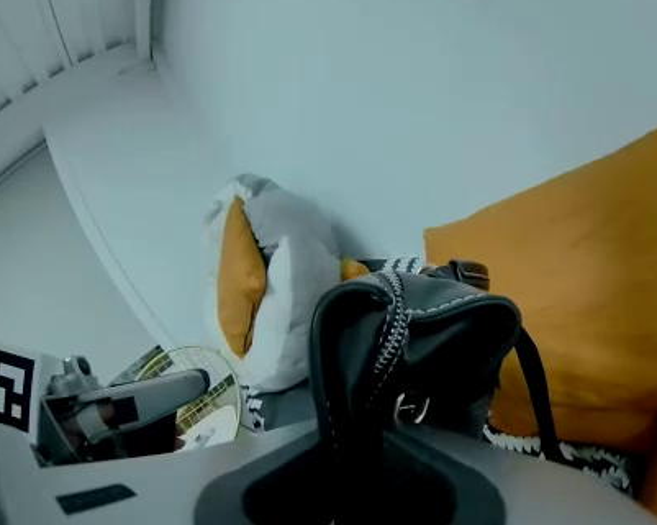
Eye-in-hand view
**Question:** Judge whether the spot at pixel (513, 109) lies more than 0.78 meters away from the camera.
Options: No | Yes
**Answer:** No

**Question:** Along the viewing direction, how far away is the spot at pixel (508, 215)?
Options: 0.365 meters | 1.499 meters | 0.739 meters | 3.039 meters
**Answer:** 0.365 meters

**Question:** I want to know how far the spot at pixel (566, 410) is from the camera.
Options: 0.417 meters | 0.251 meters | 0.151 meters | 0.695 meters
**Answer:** 0.251 meters

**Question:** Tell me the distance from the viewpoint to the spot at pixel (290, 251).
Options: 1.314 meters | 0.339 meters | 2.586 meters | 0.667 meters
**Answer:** 0.667 meters

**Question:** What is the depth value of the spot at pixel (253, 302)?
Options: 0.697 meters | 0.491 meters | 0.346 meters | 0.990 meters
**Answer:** 0.697 meters

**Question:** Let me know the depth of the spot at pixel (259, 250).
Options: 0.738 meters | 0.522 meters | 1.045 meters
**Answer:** 0.738 meters

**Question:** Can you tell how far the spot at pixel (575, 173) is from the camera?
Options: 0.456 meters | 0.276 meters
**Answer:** 0.276 meters

